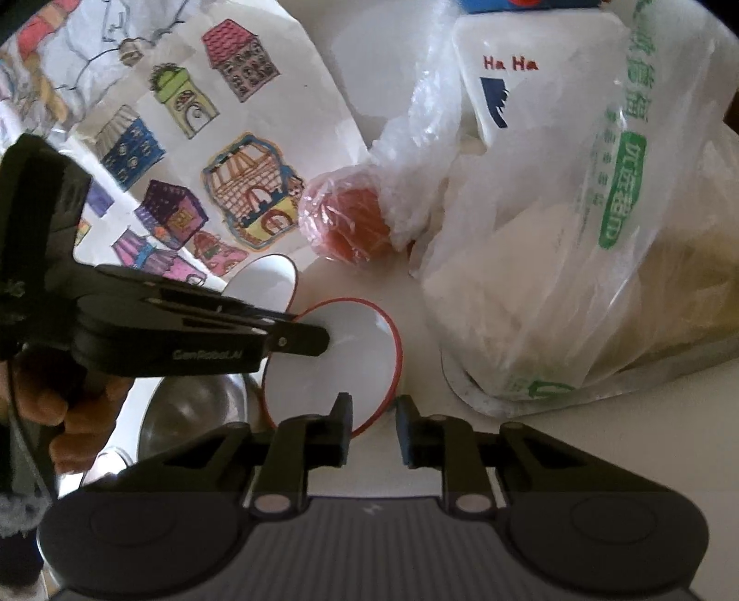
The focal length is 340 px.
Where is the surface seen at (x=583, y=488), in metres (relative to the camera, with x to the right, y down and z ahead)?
(0.042, 0.034, 0.054)

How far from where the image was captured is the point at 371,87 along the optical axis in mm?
202

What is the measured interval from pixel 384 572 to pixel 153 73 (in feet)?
0.940

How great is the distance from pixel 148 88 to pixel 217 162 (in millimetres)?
88

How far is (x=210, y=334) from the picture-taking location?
0.119m

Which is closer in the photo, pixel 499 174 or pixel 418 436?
pixel 418 436

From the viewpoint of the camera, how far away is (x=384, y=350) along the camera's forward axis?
0.162 metres

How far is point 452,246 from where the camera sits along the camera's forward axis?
14.2cm

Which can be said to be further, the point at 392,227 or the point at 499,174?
the point at 392,227

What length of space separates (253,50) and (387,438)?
0.859ft

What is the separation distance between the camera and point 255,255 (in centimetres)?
30.4

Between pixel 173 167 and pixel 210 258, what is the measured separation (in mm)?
100

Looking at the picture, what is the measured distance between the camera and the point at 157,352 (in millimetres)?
102

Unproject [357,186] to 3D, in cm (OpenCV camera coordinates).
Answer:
(-1.0, -8.4, 20.0)

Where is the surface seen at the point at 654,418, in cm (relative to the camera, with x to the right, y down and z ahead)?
(13.7, 4.7, 12.0)

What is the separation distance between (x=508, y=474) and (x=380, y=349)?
98mm

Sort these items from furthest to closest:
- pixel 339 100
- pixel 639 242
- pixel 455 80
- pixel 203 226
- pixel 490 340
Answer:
pixel 203 226 → pixel 339 100 → pixel 455 80 → pixel 490 340 → pixel 639 242

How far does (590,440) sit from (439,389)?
0.286ft

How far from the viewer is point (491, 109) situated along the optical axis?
0.155 meters

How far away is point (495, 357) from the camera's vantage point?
0.119m

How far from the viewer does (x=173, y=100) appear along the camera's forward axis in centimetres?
17.7

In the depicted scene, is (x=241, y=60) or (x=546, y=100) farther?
(x=241, y=60)

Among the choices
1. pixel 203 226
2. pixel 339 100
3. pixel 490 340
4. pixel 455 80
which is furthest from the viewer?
pixel 203 226
